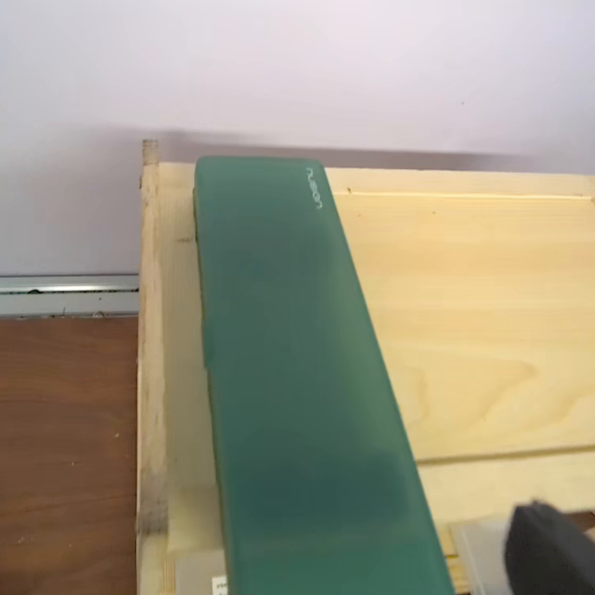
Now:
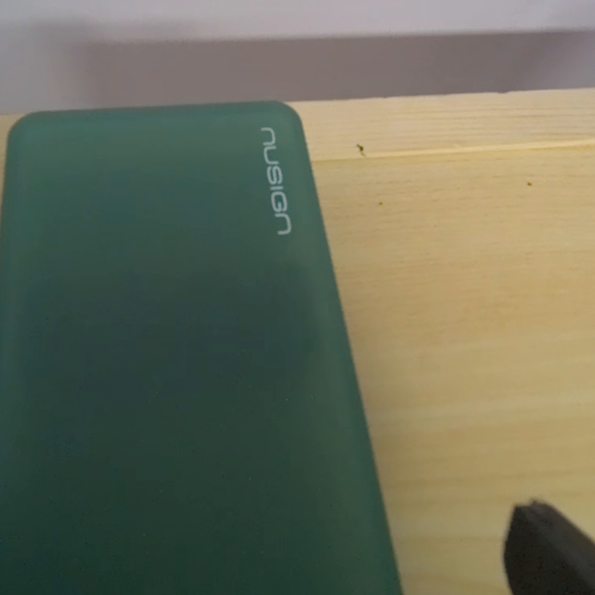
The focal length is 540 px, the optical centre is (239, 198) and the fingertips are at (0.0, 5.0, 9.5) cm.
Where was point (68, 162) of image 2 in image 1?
[224, 175]
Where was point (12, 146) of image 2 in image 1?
[198, 168]
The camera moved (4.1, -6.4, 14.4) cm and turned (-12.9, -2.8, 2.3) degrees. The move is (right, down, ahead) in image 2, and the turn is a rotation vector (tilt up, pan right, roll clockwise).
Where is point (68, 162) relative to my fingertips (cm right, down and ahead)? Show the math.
Match in image 1: (224, 175)
Lens distortion: small
With the camera's turn undone = (224, 175) rotated by (12.9, 2.8, -2.3) degrees = (247, 50)
Disparity in x = 247 - 68 = 179 px
Pixels from centre = 247 - 239 = 8 px
Depth = (focal length * move right - pixels from centre * move ahead) / disparity = (540 * 4.1 - 8 * 14.4) / 179 = (2214 - 115.2) / 179 = 2098.8 / 179 = 11.7 cm
Right of the camera = (x - centre x) * depth / focal length = (68 - 239) * 11.7 / 540 = -3.7 cm
Down from the camera = (y - centre y) * depth / focal length = (162 - 198) * 11.7 / 540 = -0.8 cm
From the fingertips = (right, down, depth) - fingertips = (-3.7, -0.8, 11.7) - (0.0, 5.0, 9.5) = (-3.7, -5.8, 2.2) cm
Would closing now pinch that exact spot? no
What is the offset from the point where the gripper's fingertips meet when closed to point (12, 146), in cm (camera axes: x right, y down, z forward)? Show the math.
Match in image 1: (198, 168)
Lens distortion: small
With the camera's turn undone = (198, 168) rotated by (12.9, 2.8, -2.3) degrees = (220, 44)
Disparity in x = 220 - 12 = 208 px
Pixels from centre = 220 - 239 = -19 px
Depth = (focal length * move right - pixels from centre * move ahead) / disparity = (540 * 4.1 - (-19) * 14.4) / 208 = (2214 - (-273.6)) / 208 = 2487.6 / 208 = 12.0 cm
Right of the camera = (x - centre x) * depth / focal length = (12 - 239) * 12.0 / 540 = -5.0 cm
Down from the camera = (y - centre y) * depth / focal length = (146 - 198) * 12.0 / 540 = -1.2 cm
From the fingertips = (right, down, depth) - fingertips = (-5.0, -1.2, 12.0) - (0.0, 5.0, 9.5) = (-5.0, -6.2, 2.5) cm
Would closing now pinch that exact spot? no
